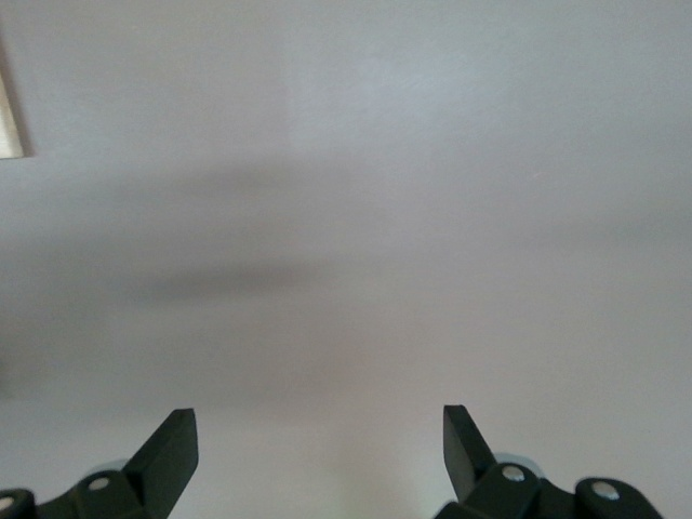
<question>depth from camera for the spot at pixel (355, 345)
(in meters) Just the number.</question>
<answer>0.515</answer>
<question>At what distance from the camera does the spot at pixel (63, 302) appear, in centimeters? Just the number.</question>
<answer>47.8</answer>
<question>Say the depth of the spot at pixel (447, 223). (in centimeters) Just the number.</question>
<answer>47.5</answer>
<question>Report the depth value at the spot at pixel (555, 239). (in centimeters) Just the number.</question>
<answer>48.7</answer>
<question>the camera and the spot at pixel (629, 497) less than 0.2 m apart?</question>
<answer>yes</answer>
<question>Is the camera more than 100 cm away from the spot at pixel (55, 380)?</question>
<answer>no</answer>
